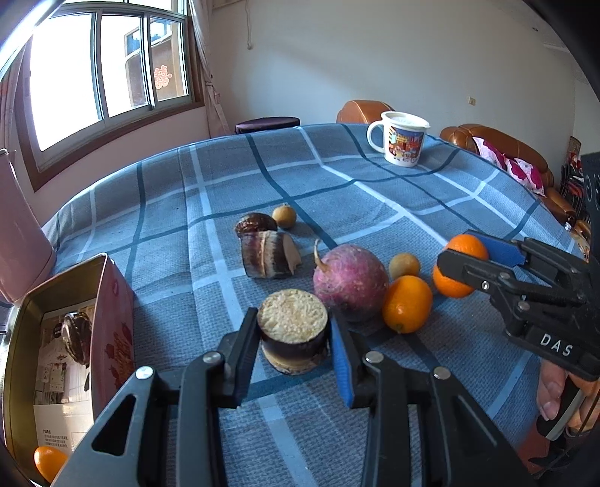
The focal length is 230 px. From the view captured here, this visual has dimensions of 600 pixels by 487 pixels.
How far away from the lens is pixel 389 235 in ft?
0.74

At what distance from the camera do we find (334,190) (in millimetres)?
305

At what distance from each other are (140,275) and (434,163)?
53.7 cm

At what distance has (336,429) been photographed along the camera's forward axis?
99 mm

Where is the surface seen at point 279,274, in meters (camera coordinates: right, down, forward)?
(-0.010, 0.014, 0.176)

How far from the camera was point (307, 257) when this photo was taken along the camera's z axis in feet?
0.68

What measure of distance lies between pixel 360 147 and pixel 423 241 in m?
0.30

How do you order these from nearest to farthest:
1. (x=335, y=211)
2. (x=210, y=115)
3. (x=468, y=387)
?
1. (x=468, y=387)
2. (x=335, y=211)
3. (x=210, y=115)

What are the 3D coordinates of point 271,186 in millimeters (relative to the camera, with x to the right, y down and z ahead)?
(-32, -103, 326)

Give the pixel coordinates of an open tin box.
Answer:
[56,337]

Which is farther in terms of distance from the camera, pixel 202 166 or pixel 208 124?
pixel 208 124

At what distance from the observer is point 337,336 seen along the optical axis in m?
0.09

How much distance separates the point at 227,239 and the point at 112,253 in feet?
0.54

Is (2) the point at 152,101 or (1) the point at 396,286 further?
(2) the point at 152,101

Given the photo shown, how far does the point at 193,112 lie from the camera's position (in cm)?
167.0

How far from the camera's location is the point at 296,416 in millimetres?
106

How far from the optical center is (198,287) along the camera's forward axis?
183 millimetres

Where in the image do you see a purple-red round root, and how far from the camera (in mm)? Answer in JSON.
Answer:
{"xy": [351, 281], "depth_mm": 127}

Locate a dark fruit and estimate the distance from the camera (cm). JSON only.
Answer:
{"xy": [256, 224], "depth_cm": 19.7}

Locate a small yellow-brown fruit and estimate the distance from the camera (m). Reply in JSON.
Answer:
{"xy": [404, 265], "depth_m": 0.164}

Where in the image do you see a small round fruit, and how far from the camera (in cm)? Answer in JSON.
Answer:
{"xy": [284, 216], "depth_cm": 23.2}

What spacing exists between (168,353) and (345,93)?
2.60 metres

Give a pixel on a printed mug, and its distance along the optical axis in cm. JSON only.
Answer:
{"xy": [399, 139], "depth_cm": 35.4}
